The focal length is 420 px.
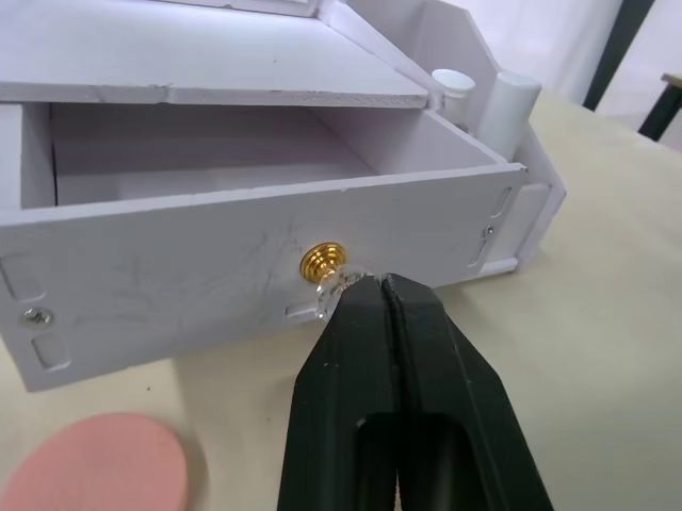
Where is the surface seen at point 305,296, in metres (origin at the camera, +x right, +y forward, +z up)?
(-0.010, 0.119, -0.012)

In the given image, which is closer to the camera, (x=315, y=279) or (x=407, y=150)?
(x=315, y=279)

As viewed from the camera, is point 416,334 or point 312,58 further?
point 312,58

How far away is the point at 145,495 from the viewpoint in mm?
131

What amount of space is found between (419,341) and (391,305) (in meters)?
0.015

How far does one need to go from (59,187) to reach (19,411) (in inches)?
3.39

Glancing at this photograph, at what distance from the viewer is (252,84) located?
13.8 centimetres

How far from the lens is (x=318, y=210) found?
10.3 centimetres

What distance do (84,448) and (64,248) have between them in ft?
0.305

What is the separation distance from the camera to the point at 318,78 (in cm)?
15.6

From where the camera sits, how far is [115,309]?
96 mm

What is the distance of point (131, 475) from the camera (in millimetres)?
135

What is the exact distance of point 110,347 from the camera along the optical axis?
0.102 meters

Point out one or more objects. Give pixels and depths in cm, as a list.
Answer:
- drawer (245, 272): 10.5 cm
- small gold knob (323, 261): 11.1 cm

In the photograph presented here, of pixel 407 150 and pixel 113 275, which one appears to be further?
pixel 407 150

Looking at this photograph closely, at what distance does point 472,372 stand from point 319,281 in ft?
0.188

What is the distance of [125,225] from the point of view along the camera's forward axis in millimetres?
85

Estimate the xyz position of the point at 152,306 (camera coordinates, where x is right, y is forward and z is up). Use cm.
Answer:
(-4.5, 10.0, -1.3)
